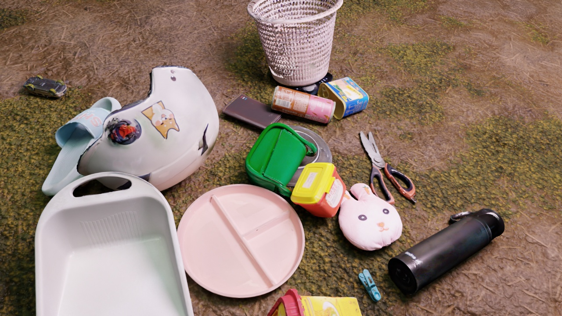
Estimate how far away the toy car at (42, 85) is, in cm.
93.2
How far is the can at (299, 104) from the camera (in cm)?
95.8
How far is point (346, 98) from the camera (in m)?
0.976
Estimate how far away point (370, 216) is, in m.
0.756
